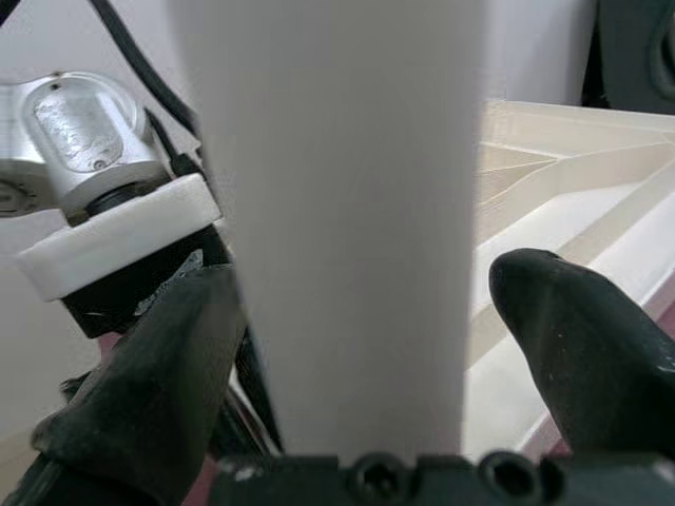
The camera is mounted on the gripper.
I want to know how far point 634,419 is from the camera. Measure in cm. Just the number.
6
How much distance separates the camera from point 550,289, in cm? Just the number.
8
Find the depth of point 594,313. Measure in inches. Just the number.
3
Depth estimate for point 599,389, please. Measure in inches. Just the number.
3
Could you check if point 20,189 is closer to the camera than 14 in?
yes
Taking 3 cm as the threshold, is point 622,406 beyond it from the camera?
yes
